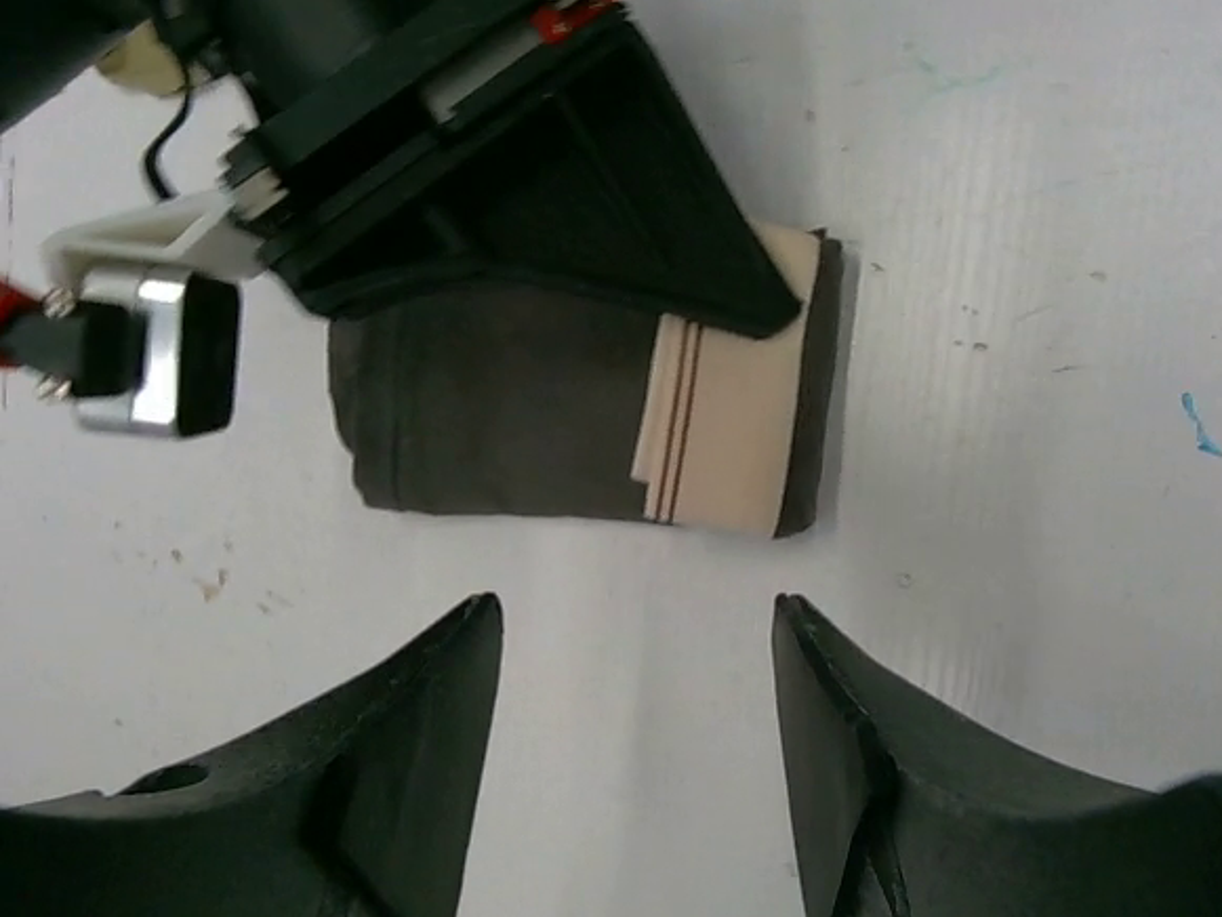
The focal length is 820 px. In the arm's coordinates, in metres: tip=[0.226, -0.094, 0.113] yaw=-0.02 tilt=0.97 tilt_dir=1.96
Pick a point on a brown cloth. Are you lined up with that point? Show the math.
Brown cloth: pixel (484, 400)
Spot straight below the gripper: (827, 563)
Error right in the picture ≈ -0.112 m
Error up in the picture ≈ 0.050 m
Picture right, in the arm's axes = (cos(yaw), sin(yaw)) = (cos(-0.02), sin(-0.02)) = (1.000, -0.020)
Picture up, in the arm's axes = (-sin(yaw), cos(yaw)) = (0.020, 1.000)
Move = error right × picture right + error up × picture up = -0.112 × (1.000, -0.020) + 0.050 × (0.020, 1.000) = (-0.111, 0.052) m
Target = tip + move = (0.226, -0.094) + (-0.111, 0.052) = (0.115, -0.042) m
Distance to move = √((-0.111)² + 0.052²) = 0.123 m
Lined up (within 0.02 m)? 0.123 ≥ 0.02, so no
